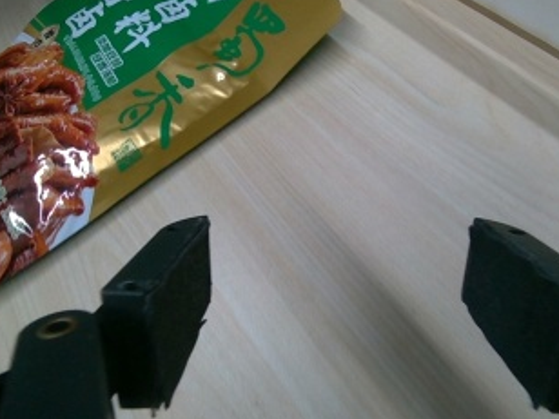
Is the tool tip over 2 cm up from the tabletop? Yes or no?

Yes

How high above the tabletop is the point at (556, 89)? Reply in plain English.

It's 0.0 cm up.

